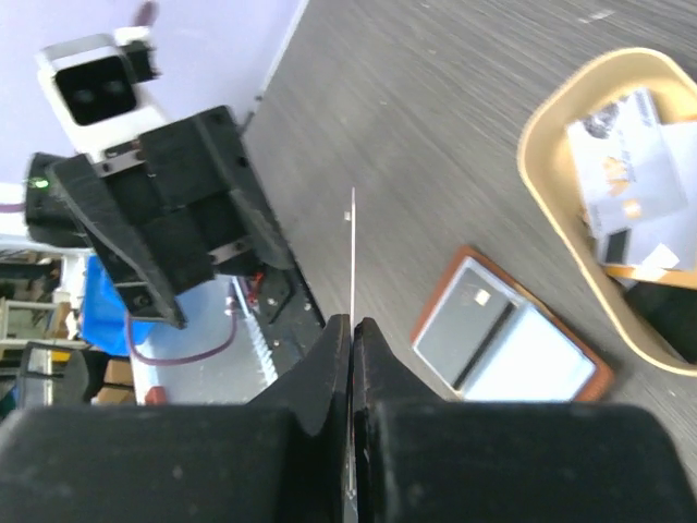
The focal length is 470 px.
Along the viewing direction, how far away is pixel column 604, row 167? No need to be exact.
30 centimeters
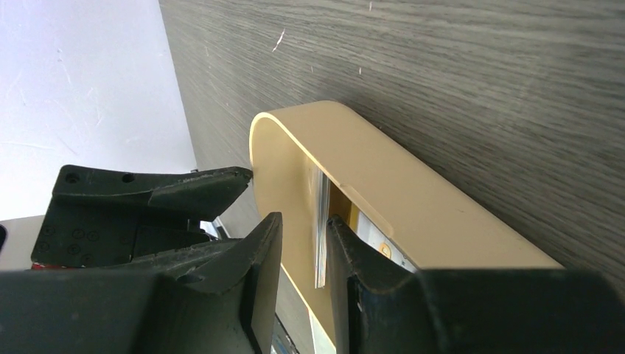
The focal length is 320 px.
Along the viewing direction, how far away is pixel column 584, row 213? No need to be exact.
9 centimeters
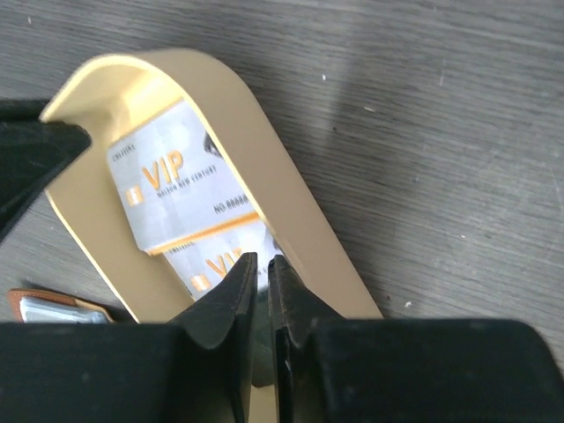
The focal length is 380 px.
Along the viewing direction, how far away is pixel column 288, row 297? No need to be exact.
10 centimeters
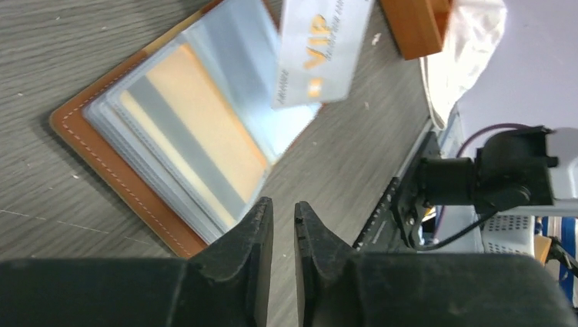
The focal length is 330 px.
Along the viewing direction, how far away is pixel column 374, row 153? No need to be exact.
36 centimeters
